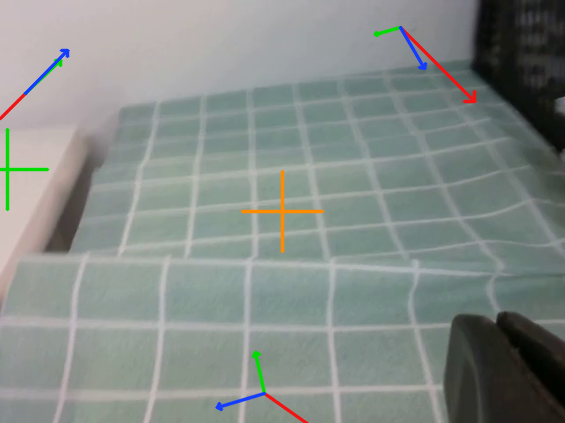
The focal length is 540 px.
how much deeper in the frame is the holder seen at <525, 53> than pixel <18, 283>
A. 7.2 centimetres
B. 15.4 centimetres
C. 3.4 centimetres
B
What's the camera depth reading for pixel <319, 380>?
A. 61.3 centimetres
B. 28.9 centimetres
B
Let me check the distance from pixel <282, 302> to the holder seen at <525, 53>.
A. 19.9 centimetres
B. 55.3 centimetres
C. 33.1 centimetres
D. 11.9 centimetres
C
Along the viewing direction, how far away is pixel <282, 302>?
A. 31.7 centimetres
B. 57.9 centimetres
A
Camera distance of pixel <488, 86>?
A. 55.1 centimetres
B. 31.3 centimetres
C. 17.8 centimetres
A
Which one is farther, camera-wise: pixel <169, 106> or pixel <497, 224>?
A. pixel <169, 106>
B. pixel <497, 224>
A
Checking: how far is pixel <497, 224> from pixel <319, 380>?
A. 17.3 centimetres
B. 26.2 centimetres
A
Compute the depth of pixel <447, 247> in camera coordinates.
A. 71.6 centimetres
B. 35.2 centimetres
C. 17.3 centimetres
B
